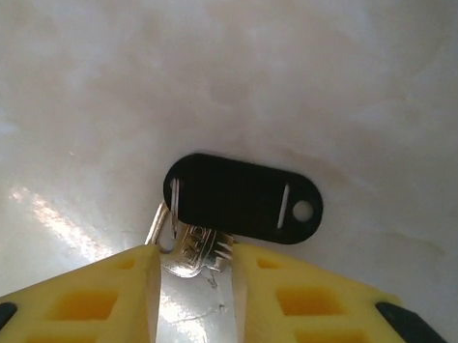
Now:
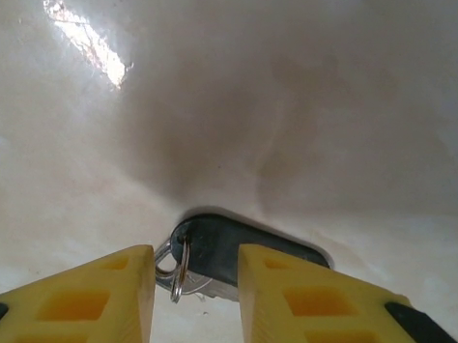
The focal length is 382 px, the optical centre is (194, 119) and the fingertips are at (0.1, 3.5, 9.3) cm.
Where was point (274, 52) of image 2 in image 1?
out of view
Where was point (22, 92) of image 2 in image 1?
[33, 75]
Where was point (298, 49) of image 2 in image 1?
out of view
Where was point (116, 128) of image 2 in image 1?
[105, 87]
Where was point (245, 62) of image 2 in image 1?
[188, 9]
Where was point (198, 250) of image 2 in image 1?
[187, 192]
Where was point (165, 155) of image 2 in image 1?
[147, 102]
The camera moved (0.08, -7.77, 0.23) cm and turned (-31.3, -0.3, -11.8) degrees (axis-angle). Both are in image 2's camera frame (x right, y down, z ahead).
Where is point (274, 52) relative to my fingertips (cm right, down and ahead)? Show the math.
Match in image 1: out of view, so can't triangulate
Depth ≈ 7.9 cm
Right of the camera = (x − centre x) × depth / focal length = (274 − 194) × 7.9 / 382 = 1.7 cm
Down from the camera = (y − centre y) × depth / focal length = (52 − 119) × 7.9 / 382 = -1.4 cm
Offset = (right, down, depth) − fingertips = (1.7, -1.4, 7.9) − (0.1, 3.5, 9.3) = (1.6, -4.9, -1.4) cm
Would closing now pinch that exact spot? no
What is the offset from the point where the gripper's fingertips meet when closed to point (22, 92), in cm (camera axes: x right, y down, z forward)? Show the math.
Match in image 1: (33, 75)
Lens distortion: small
Corrected for the turn = (33, 75) rotated by (31.3, 0.3, 11.8) degrees = (31, -223)
Disparity in y = -223 − 92 = -315 px
Pixels from centre = -223 − 119 = -342 px
Depth = (focal length × move down − pixels from centre × move ahead) / disparity = (382 × (-7.77) − (-342) × 0.23) / (-315) = (-2968.14 − (-78.66)) / (-315) = -2889.48 / (-315) = 9.2 cm
Right of the camera = (x − centre x) × depth / focal length = (22 − 194) × 9.2 / 382 = -4.1 cm
Down from the camera = (y − centre y) × depth / focal length = (92 − 119) × 9.2 / 382 = -0.7 cm
Offset = (right, down, depth) − fingertips = (-4.1, -0.7, 9.2) − (0.1, 3.5, 9.3) = (-4.2, -4.2, -0.1) cm
Would closing now pinch that exact spot? no
